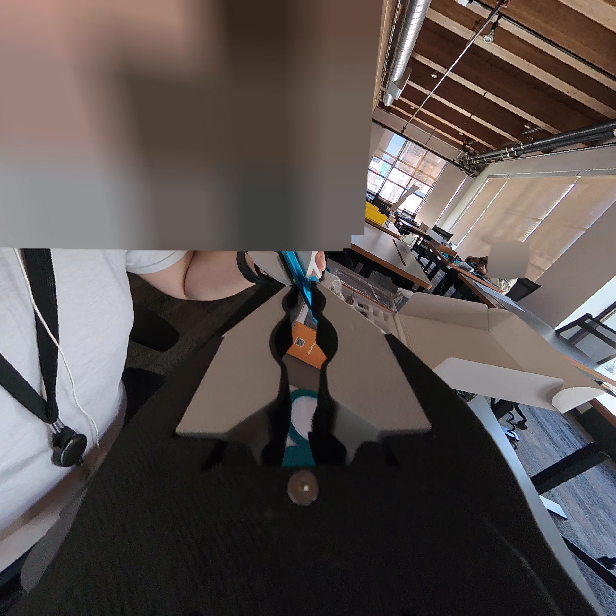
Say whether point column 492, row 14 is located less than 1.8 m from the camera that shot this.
nope
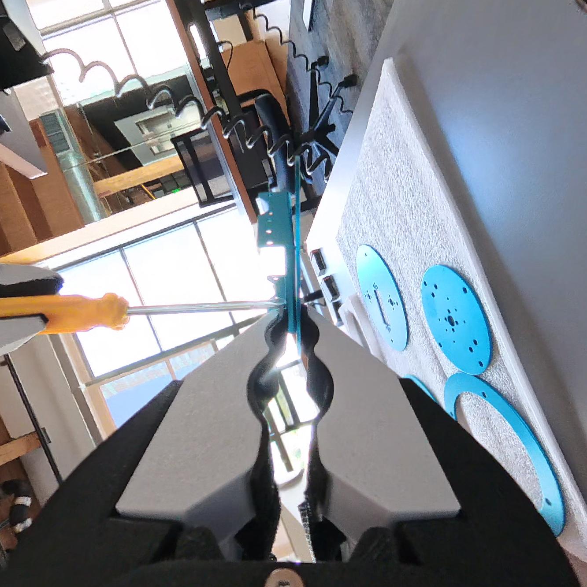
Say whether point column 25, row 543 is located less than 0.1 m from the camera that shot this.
yep
